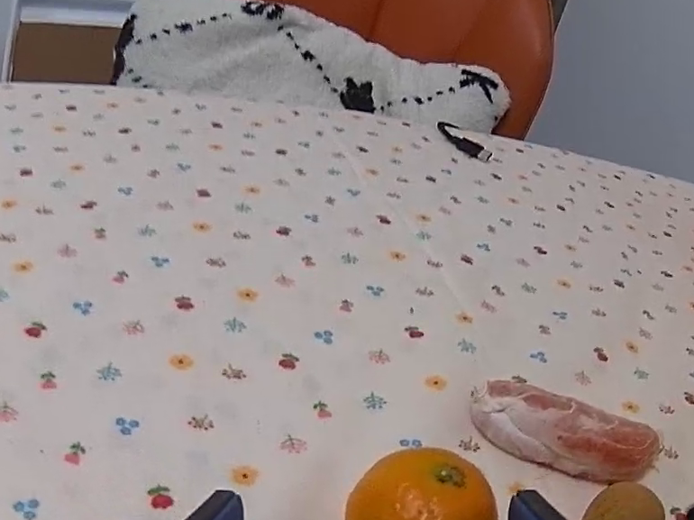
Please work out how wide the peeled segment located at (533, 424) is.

2.4 centimeters

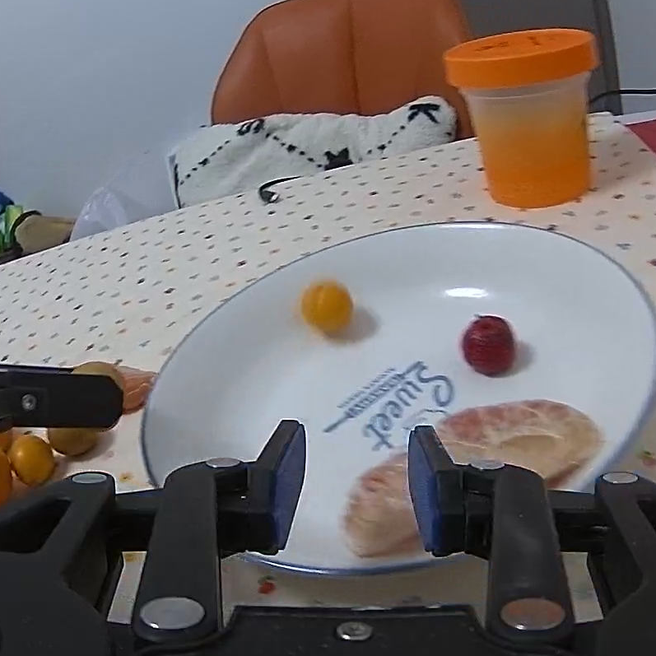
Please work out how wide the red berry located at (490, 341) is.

2.3 centimeters

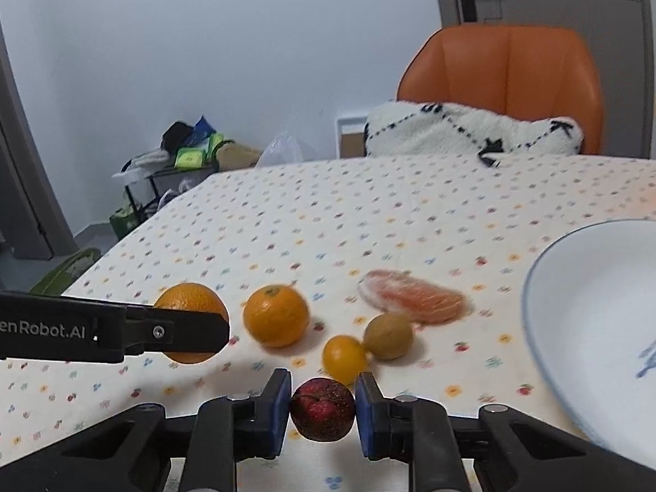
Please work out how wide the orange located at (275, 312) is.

3.8 centimeters

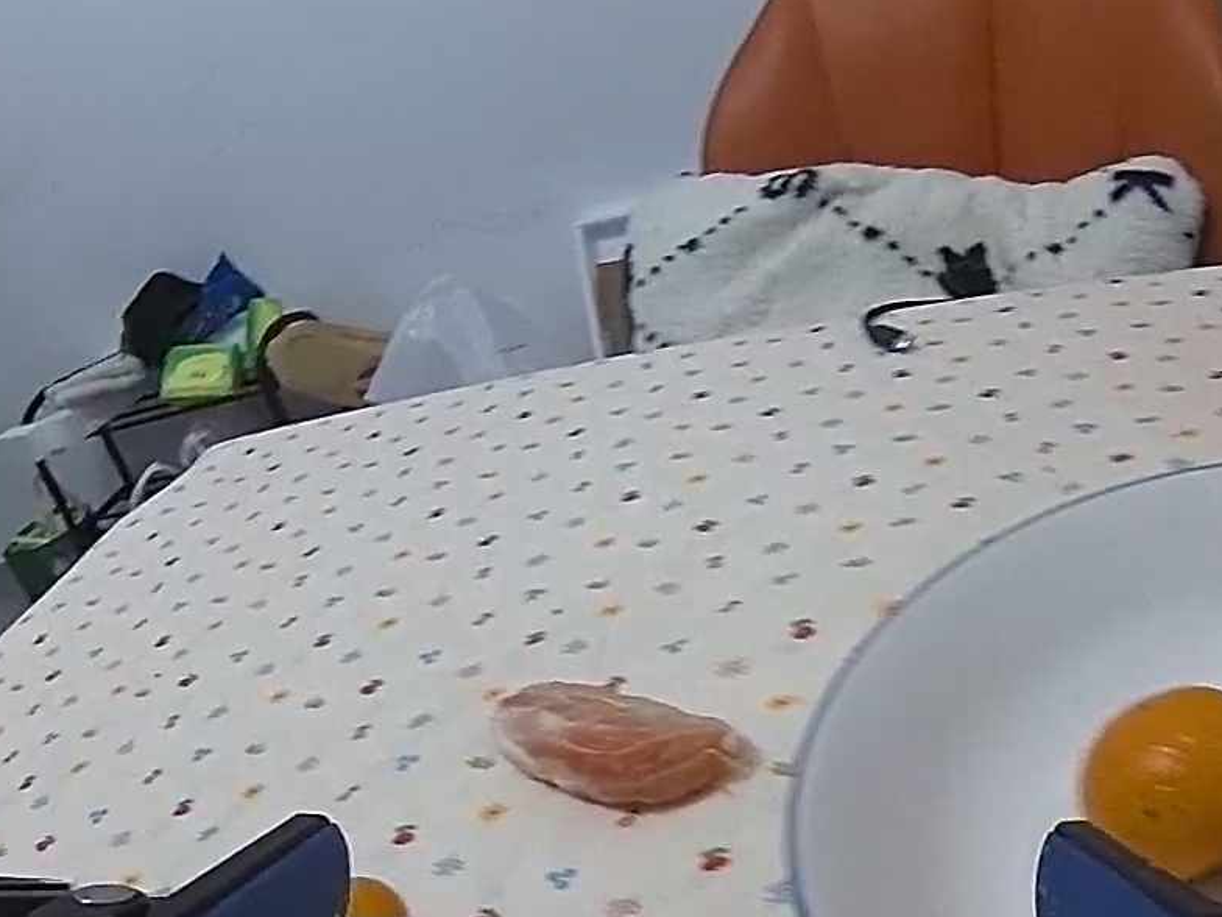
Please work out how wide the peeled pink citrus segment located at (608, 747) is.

2.9 centimeters

